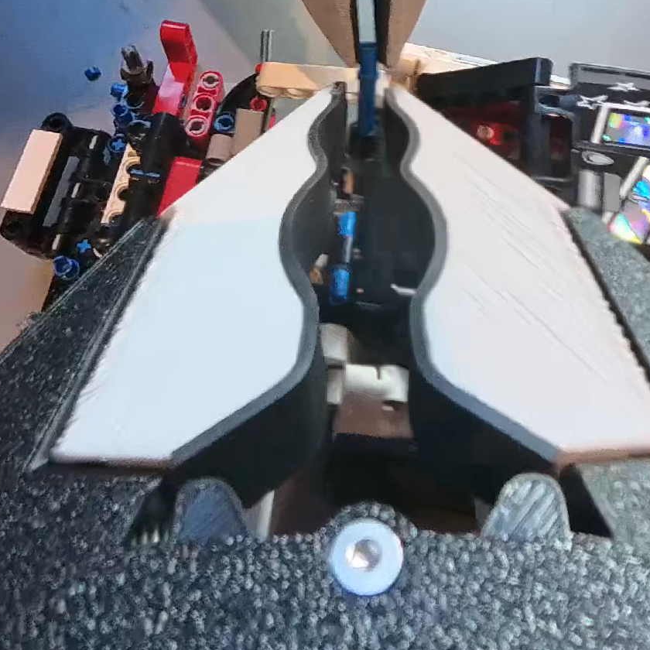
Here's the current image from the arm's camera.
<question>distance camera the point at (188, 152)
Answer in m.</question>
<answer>0.174m</answer>
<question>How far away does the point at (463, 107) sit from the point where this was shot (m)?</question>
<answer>0.152m</answer>
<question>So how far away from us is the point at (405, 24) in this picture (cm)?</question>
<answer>13.1cm</answer>
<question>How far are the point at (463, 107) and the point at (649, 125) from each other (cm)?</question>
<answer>4.5cm</answer>
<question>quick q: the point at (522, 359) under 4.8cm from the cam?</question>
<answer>nope</answer>
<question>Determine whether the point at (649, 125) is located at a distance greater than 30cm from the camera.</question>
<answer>nope</answer>
